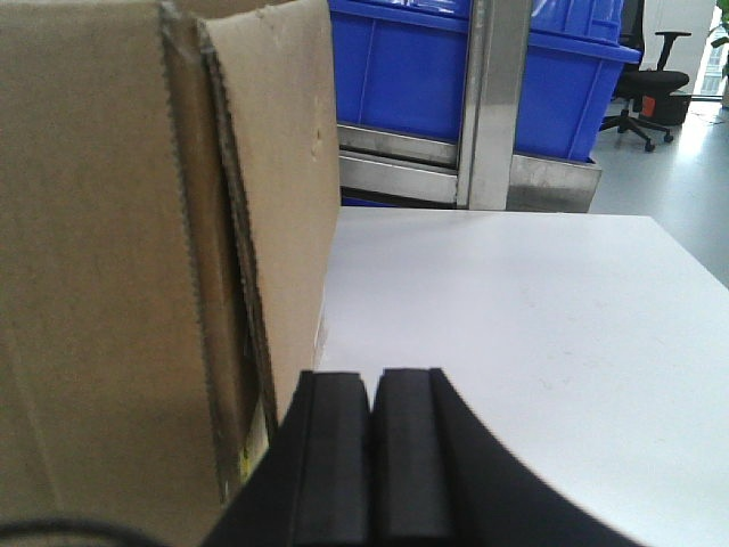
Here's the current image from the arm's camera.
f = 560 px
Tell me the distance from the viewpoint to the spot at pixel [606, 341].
0.477 meters
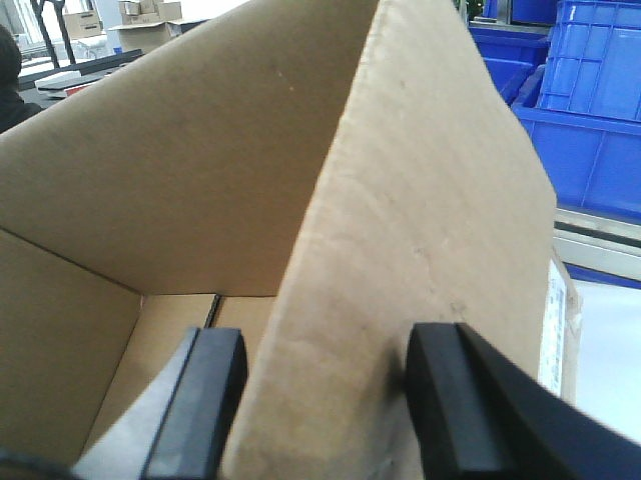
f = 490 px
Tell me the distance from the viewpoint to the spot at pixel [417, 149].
0.125 meters
